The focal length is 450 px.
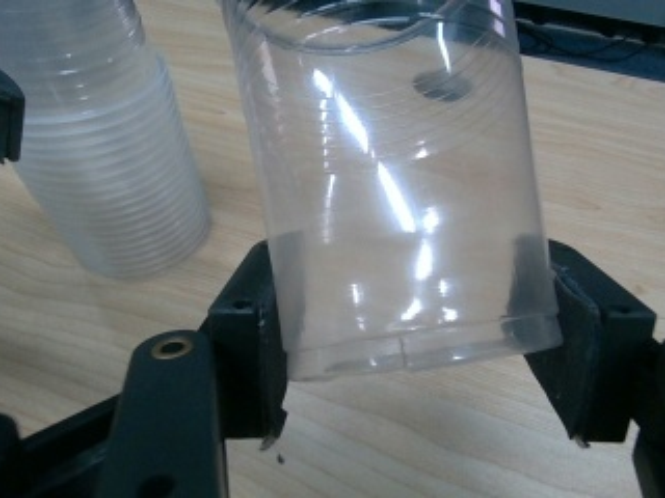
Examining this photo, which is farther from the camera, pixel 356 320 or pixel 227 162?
pixel 227 162

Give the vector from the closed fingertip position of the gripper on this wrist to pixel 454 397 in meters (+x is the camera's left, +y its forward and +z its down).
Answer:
(-0.035, 0.076, 0.056)

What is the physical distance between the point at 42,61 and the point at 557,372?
176 millimetres

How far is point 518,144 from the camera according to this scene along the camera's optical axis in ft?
0.26

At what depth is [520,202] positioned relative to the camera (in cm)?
7.7

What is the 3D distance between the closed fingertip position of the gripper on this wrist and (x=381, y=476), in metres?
0.10

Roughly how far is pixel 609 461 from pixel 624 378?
0.433ft

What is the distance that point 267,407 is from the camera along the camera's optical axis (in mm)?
75

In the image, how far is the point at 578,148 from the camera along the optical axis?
0.30 metres

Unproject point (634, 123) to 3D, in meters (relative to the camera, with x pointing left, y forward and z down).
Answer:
(-0.229, 0.326, -0.096)

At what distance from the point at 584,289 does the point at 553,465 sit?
129 mm

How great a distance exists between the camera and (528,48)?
1700 millimetres

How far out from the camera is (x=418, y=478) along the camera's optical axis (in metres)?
0.17

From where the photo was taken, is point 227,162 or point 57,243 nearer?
point 57,243

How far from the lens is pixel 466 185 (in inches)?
2.96

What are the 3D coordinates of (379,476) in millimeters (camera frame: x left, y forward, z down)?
(-18, 168, 85)

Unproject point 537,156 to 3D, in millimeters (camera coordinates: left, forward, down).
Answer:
(-140, 298, -63)

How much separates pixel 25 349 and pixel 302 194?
7.45 inches

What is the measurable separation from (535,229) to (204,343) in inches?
2.32

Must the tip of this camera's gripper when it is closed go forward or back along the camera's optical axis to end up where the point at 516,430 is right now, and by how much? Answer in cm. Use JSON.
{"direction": "forward", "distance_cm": 6.6}

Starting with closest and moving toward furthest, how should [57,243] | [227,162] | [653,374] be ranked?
[653,374], [57,243], [227,162]

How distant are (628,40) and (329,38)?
7.189 feet

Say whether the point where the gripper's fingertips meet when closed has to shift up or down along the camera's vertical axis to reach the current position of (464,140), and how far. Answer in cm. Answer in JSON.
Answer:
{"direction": "up", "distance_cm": 2.5}

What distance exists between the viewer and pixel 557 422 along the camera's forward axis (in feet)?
0.59

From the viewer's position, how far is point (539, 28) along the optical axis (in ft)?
5.97

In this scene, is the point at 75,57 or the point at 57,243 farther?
the point at 57,243

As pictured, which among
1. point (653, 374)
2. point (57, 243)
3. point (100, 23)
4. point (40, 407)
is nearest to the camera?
point (653, 374)
